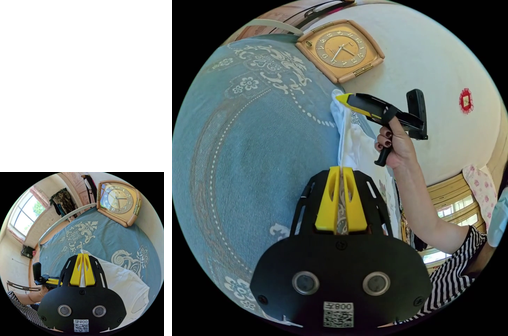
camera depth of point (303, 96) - 17.9 centimeters.
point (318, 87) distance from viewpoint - 25.2 centimeters.
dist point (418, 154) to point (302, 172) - 121.2 centimeters.
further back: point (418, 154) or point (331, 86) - Point (418, 154).
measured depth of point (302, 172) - 13.4 centimeters.
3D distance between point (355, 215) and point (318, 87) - 37.0 centimeters.
